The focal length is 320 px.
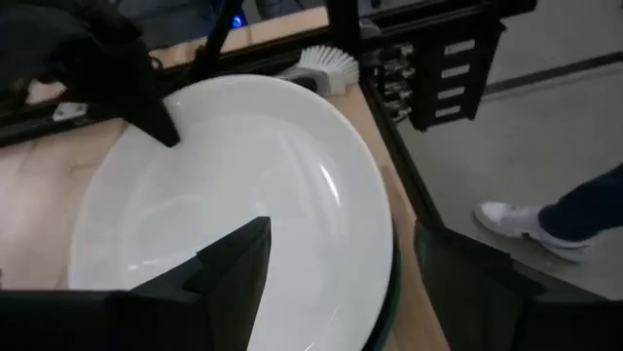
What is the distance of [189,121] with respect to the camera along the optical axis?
25.9 centimetres

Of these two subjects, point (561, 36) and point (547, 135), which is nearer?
point (547, 135)

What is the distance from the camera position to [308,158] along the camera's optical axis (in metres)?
0.240

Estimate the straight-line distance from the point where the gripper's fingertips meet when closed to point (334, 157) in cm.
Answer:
12.2

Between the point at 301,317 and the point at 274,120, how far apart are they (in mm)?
148

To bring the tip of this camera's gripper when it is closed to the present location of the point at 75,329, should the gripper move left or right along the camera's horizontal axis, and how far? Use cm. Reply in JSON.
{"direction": "left", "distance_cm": 3.7}

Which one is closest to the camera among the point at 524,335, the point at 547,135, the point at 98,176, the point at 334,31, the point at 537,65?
the point at 524,335

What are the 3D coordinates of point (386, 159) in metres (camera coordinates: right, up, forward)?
(0.079, 0.021, 0.343)

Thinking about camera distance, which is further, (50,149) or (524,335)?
(50,149)

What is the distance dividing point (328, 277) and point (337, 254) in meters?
0.017

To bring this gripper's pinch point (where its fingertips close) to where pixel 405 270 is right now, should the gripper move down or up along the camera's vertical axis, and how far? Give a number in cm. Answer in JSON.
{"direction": "down", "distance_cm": 5.8}

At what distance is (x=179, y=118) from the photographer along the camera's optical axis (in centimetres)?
25.7

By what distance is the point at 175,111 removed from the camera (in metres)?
0.254

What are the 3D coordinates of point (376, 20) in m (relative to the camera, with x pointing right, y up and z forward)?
(0.087, 0.223, 0.444)

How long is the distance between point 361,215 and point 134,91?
183 mm

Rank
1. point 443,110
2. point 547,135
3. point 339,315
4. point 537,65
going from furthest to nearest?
1. point 537,65
2. point 547,135
3. point 443,110
4. point 339,315

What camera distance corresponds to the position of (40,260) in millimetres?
349

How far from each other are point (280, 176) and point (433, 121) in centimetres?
38.9

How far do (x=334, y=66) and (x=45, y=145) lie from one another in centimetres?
47.3

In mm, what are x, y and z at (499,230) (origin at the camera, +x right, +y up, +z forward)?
(591, -165, 997)

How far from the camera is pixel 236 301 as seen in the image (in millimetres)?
73

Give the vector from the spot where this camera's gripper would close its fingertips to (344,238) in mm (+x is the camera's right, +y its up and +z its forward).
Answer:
(11, -23, 113)

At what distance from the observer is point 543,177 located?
1.094 meters

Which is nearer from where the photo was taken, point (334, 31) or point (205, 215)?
point (205, 215)

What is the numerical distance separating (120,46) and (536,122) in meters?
1.478

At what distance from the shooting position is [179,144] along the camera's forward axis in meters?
0.265

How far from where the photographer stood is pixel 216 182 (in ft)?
0.875
